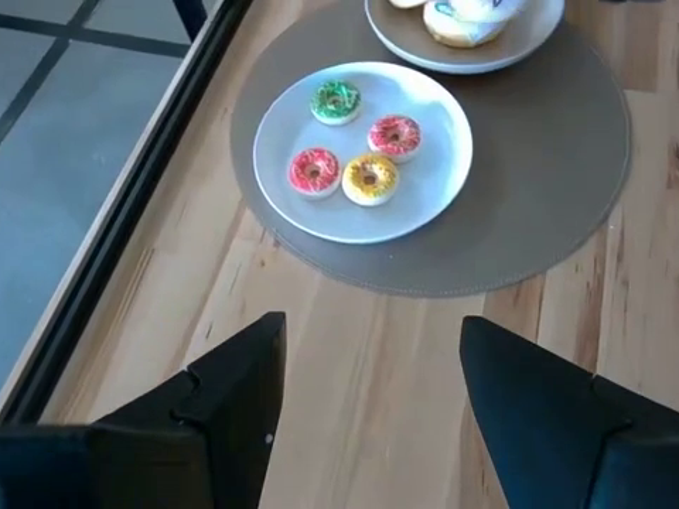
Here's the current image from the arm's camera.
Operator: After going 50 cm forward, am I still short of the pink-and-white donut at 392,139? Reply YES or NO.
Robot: NO
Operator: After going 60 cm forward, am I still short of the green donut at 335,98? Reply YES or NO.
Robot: NO
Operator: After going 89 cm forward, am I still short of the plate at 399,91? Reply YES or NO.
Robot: NO
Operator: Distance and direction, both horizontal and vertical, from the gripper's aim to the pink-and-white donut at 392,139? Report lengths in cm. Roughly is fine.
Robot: Right by 4 cm; up by 1 cm
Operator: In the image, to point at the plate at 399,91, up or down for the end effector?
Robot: Up
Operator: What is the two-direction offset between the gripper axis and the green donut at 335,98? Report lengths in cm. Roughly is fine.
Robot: Left by 2 cm; up by 5 cm
